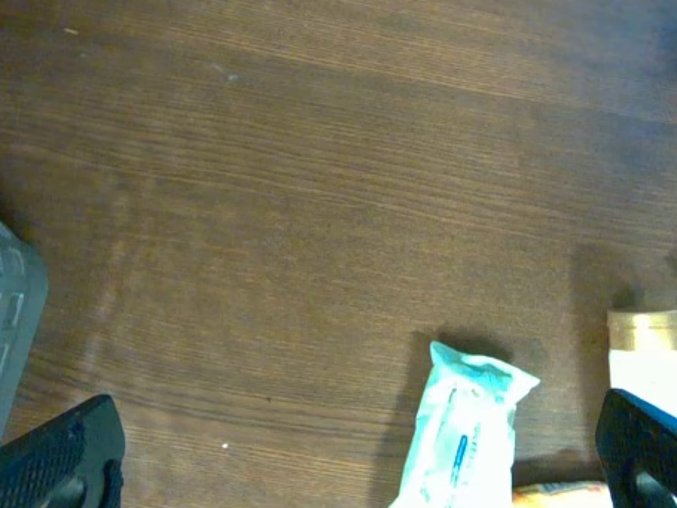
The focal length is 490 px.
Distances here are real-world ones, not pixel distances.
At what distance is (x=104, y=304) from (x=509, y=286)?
0.289 meters

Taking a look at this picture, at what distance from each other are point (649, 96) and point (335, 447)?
13.95 inches

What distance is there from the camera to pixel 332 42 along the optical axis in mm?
369

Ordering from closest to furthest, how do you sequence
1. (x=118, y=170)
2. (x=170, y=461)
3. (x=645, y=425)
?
(x=645, y=425) < (x=170, y=461) < (x=118, y=170)

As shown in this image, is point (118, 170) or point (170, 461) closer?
point (170, 461)

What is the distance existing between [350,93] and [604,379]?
28.0cm

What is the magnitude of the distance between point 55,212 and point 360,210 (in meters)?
0.220

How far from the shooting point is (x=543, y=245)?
34.8 centimetres

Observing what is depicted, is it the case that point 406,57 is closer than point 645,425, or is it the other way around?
point 645,425

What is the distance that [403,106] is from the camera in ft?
1.187

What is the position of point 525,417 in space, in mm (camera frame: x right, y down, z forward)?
(133, 116, 335)

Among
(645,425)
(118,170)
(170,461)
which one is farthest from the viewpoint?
(118,170)

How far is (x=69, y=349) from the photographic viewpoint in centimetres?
34.6

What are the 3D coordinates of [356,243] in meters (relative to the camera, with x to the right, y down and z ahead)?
(0.013, -0.008, 0.351)

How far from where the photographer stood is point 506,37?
0.367 m

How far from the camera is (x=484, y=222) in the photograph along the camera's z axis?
1.151ft

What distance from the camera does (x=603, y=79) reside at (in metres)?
0.362

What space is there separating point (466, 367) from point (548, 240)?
115 millimetres

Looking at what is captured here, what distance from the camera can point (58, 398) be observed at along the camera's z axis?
34.2 centimetres

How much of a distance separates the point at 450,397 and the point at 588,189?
186 millimetres

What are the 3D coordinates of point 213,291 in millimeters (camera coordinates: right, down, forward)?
(-88, 26, 349)

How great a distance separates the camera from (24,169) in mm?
361
